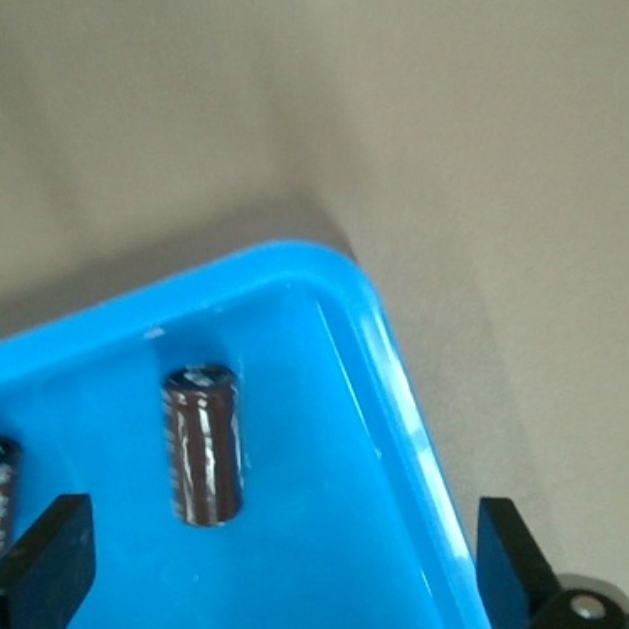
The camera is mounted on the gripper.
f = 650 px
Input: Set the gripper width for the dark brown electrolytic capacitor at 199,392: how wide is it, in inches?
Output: 1 inch
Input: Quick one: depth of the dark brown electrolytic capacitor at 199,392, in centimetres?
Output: 24 centimetres
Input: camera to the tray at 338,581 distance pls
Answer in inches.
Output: 12 inches
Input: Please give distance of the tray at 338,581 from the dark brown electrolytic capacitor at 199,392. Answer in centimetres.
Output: 13 centimetres
